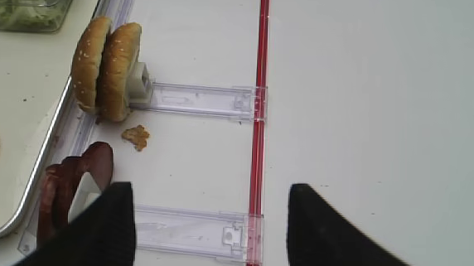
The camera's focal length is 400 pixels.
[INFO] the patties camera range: 0.30 m.
